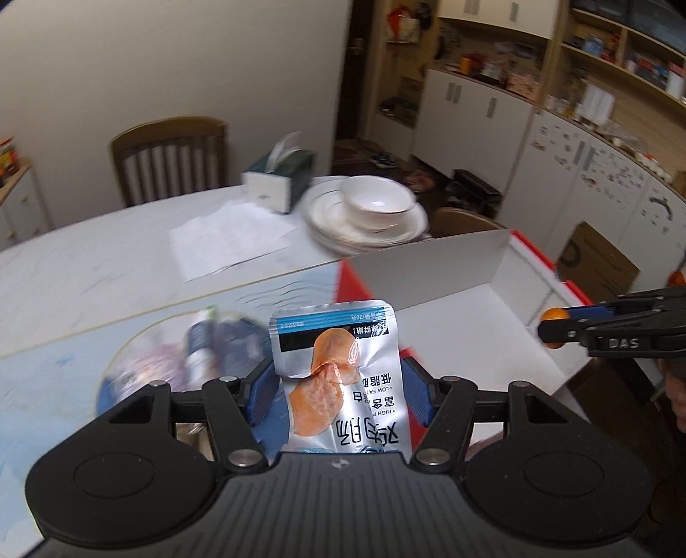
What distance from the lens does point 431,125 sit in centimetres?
226.6

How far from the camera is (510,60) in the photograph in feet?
5.588

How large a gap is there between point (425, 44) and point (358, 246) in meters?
2.714

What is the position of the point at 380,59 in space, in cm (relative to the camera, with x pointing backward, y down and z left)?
(-249.8, -215.4, -38.6)

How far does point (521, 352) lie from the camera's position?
15.29 inches

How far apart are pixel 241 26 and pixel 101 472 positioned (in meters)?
1.279

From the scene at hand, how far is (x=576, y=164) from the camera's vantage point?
4.454 ft

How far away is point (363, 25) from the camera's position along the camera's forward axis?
2.292 meters

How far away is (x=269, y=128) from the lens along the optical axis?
117.5 cm

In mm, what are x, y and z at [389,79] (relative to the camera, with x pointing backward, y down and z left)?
(-2557, -1950, -475)

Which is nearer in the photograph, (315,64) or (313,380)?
(313,380)

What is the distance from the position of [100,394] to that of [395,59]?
320.8cm

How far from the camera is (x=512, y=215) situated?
6.170 ft

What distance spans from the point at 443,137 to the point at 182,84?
195.3 cm

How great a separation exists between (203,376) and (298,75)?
123.1 centimetres

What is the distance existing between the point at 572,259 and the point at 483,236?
148.1 cm

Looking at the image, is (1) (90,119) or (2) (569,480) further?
(1) (90,119)

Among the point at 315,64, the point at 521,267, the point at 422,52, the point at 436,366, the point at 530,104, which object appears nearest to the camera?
the point at 436,366

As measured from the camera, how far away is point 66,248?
430 mm

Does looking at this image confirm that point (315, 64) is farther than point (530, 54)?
No

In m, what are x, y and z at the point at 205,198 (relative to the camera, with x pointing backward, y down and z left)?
(-0.578, -0.172, 0.264)

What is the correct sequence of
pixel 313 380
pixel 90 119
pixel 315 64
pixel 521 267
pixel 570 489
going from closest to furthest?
1. pixel 570 489
2. pixel 313 380
3. pixel 521 267
4. pixel 90 119
5. pixel 315 64

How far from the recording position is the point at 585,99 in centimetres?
130.8
